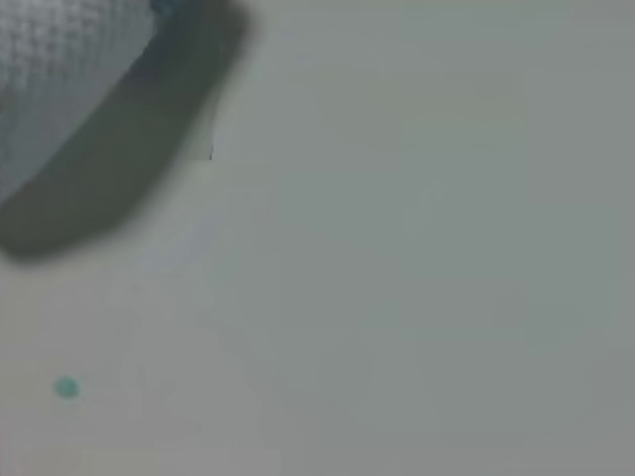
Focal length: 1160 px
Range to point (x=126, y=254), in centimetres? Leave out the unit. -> 43
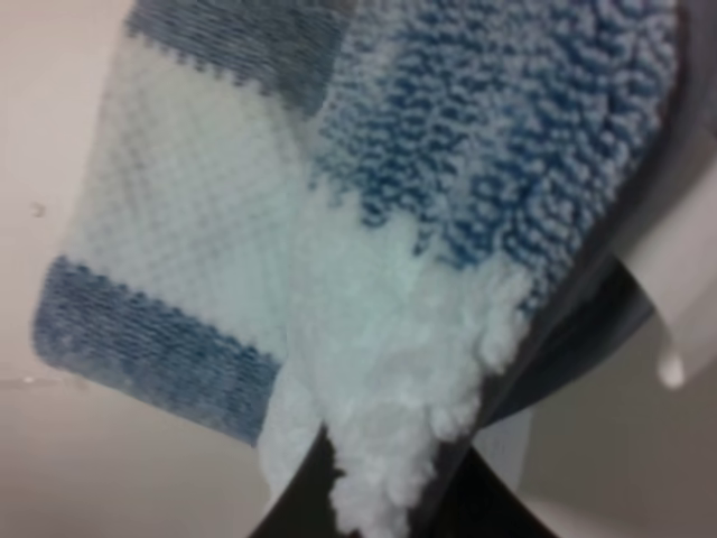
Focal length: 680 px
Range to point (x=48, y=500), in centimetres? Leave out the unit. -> 31
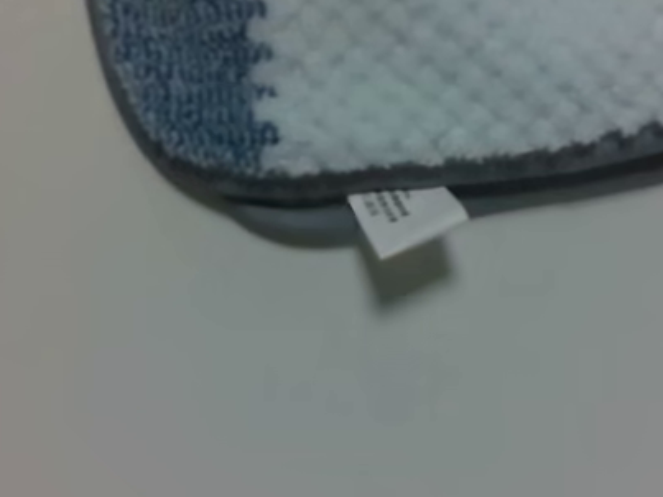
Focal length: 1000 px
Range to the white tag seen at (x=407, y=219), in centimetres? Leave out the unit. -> 21
